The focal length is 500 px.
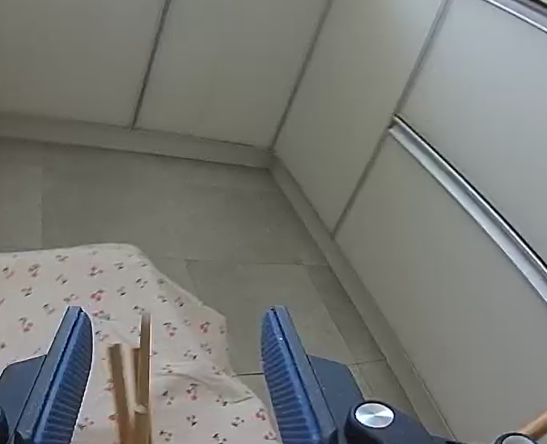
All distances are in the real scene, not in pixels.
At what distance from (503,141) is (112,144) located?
36.52 inches

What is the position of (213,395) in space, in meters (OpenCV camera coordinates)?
(-0.056, 0.175, 0.479)

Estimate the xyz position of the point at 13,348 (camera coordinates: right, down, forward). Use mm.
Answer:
(-238, 123, 411)

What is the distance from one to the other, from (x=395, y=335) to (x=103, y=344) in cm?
65.0

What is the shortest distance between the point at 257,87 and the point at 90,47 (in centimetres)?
44.6

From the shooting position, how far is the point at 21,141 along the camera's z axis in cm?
112.3

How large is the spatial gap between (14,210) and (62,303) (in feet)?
1.87

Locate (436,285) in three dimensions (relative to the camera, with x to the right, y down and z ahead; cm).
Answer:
(29.9, 11.4, 87.2)

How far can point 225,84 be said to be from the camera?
1230 millimetres

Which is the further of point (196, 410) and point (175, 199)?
point (175, 199)

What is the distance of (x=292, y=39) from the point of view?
1214 millimetres

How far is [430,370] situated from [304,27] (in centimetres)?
85.7

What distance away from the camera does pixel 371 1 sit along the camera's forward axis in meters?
1.05

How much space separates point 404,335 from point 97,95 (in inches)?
34.39

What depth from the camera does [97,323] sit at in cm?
48.0

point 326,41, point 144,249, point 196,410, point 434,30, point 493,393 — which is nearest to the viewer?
point 196,410

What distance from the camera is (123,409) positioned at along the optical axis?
9.70 inches

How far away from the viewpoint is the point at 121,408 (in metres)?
0.25

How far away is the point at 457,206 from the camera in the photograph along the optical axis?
0.84 m

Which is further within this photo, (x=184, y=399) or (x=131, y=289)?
(x=131, y=289)

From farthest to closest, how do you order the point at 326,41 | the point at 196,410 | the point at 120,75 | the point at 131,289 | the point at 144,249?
the point at 326,41 > the point at 120,75 > the point at 144,249 > the point at 131,289 > the point at 196,410

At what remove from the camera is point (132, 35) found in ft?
3.46

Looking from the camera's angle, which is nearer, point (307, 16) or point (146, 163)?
point (307, 16)
